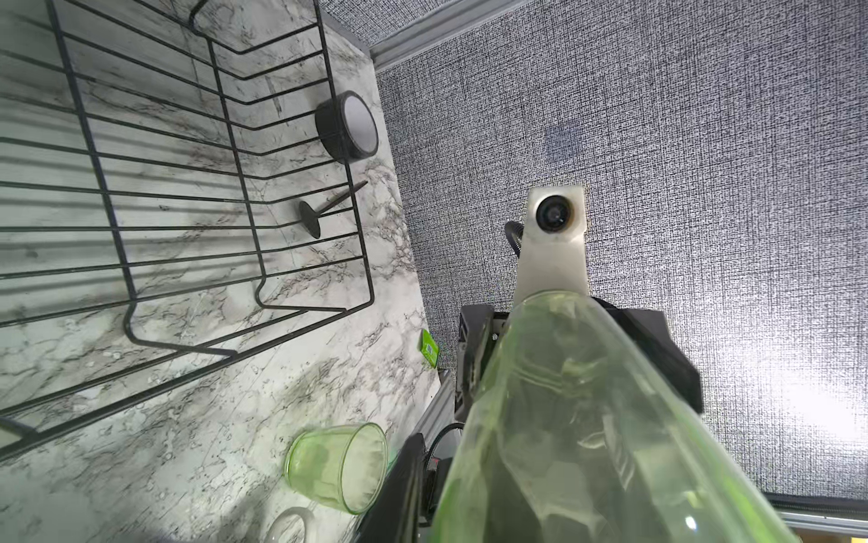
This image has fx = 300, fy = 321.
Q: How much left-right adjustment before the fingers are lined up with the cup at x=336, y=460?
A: Left by 10.8 cm
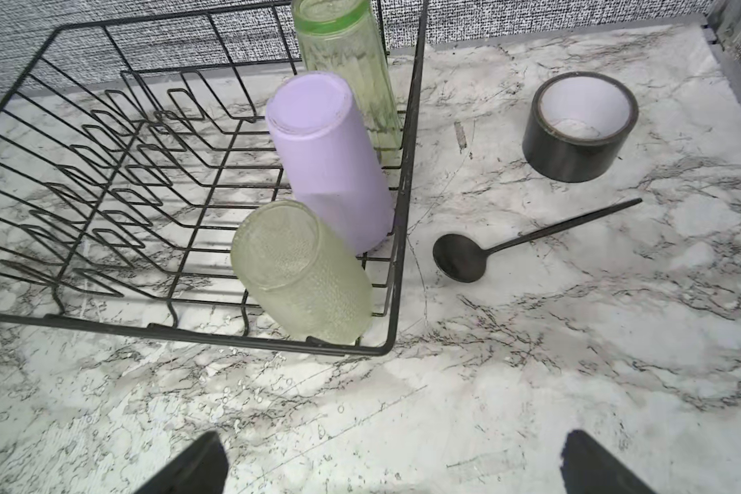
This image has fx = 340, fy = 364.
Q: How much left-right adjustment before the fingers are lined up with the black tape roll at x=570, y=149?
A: Right by 16.1 cm
